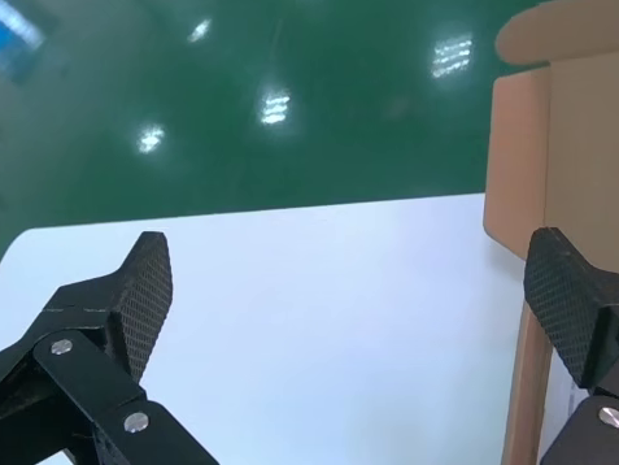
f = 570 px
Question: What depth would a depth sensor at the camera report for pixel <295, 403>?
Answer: Close to 55.3 centimeters.

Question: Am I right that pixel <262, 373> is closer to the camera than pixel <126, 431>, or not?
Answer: no

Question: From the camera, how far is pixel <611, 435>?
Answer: Roughly 7.8 centimeters from the viewpoint.

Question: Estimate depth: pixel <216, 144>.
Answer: I'd say 202.4 centimeters.

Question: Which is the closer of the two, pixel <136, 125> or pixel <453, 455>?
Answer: That's pixel <453, 455>.

